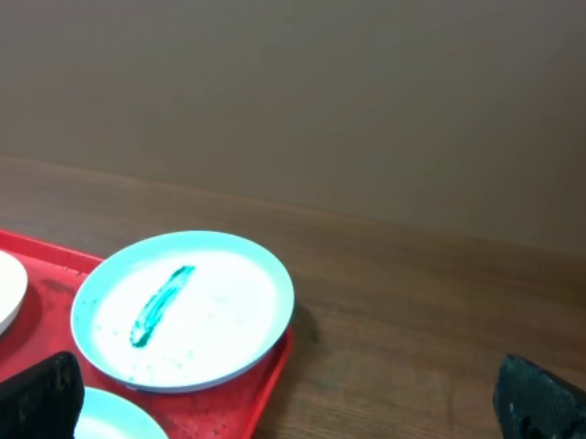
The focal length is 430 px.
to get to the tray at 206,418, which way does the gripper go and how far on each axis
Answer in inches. left 2.3 inches, down 6.9 inches, forward 5.4 inches
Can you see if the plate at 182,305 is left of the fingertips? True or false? true
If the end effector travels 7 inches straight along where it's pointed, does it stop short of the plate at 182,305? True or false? true
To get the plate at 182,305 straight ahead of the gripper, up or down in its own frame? down
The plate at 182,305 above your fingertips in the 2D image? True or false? true
